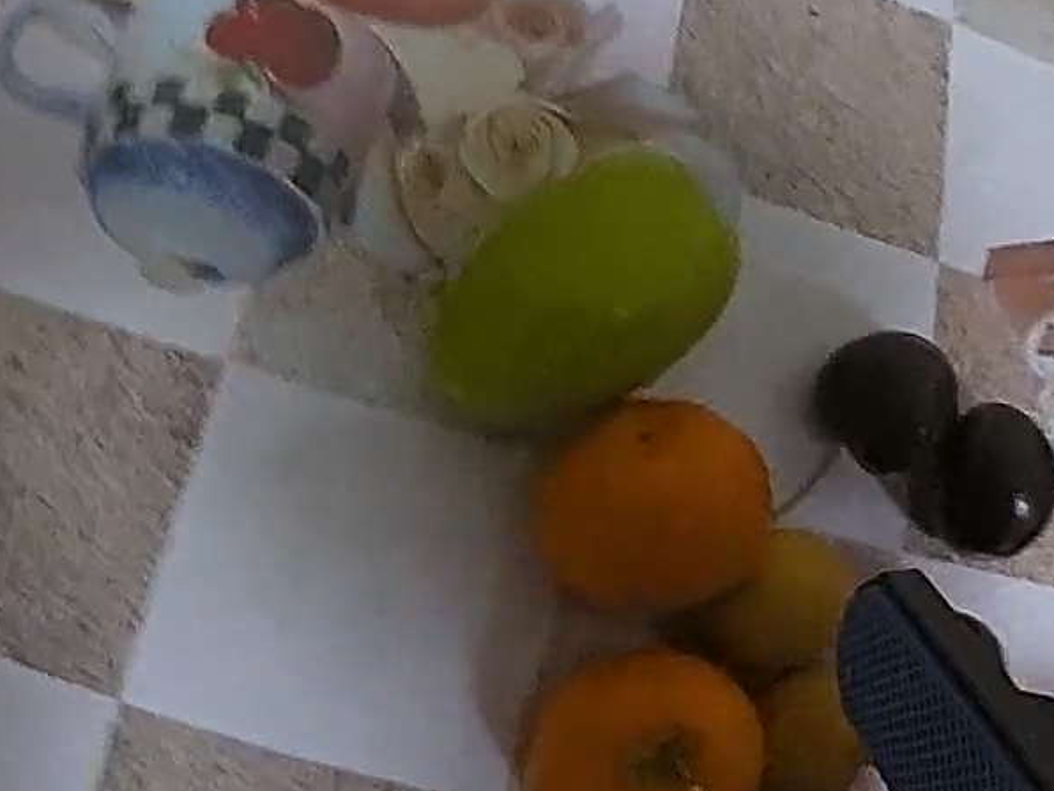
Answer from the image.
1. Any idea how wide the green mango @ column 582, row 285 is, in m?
0.035 metres
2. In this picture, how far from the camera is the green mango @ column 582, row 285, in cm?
16.5 centimetres
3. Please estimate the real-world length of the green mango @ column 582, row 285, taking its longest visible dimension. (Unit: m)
0.055 metres
